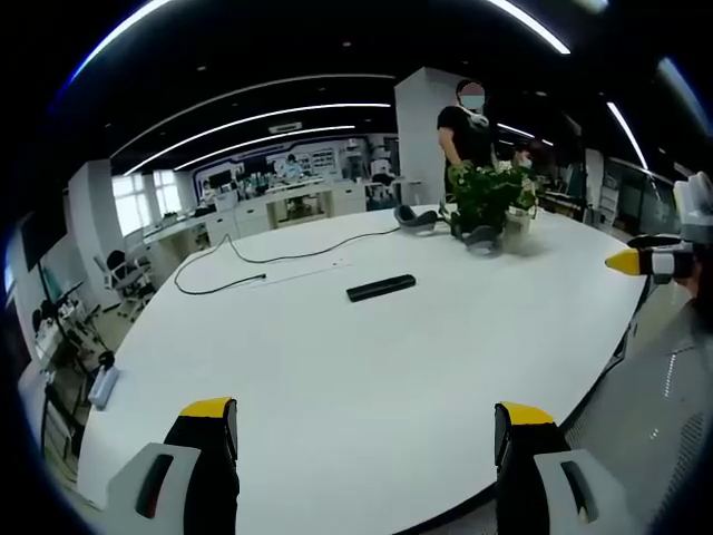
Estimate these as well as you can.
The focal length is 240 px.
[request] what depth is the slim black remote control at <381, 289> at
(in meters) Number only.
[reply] 0.491
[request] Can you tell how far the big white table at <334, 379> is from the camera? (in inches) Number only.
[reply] 11.9
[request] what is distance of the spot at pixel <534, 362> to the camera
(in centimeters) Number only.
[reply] 27.7
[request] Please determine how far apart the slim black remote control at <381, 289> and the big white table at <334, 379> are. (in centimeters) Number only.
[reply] 23.5
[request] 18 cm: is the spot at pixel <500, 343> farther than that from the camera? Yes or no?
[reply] yes
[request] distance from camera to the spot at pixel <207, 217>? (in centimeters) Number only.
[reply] 213.6
